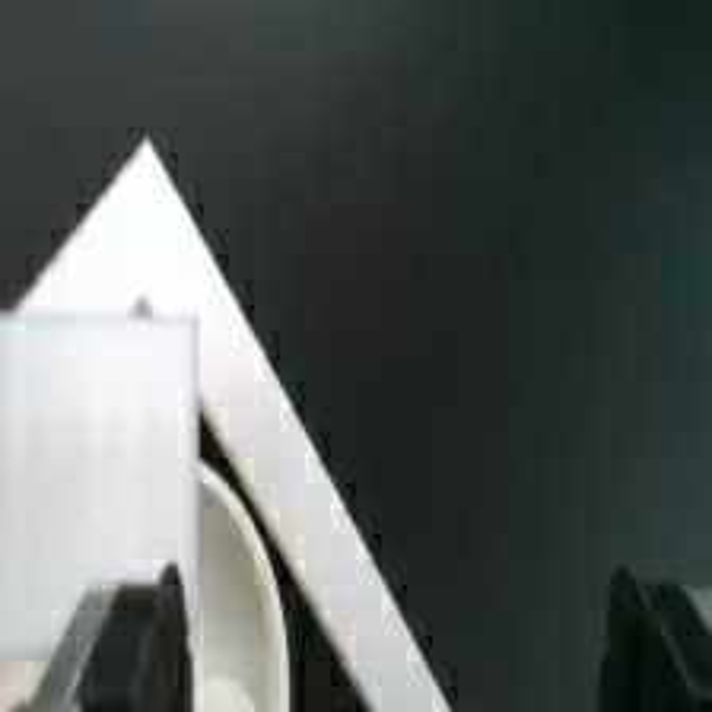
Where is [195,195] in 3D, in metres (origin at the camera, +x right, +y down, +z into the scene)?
(-0.063, -0.033, 0.192)

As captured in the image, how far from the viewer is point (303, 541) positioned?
173 millimetres

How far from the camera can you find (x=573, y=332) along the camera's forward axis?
26.9 centimetres

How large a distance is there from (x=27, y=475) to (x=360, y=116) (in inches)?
6.23

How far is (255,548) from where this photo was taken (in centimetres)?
16.3

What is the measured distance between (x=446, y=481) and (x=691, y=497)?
0.572 ft

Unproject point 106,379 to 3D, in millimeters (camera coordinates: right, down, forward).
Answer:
(-50, 3, 99)

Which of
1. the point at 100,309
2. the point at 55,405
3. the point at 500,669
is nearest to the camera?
the point at 55,405

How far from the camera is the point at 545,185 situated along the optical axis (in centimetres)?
26.3

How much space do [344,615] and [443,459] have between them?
7.4cm

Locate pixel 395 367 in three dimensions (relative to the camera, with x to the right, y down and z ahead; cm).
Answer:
(1.6, 0.4, 22.4)

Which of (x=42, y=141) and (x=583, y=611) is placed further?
(x=583, y=611)

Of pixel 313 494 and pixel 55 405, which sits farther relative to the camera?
pixel 313 494

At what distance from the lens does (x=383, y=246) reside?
22.4cm

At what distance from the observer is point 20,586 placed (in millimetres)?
92

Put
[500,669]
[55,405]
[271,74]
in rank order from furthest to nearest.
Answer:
[500,669]
[271,74]
[55,405]

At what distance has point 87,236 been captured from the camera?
150mm

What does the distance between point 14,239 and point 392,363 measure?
143 millimetres

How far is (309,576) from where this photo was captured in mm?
174

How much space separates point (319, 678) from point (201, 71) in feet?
0.471

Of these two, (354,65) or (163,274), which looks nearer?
(163,274)

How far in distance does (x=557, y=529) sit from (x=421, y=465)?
0.084 m

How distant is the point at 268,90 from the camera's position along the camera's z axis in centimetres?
20.5
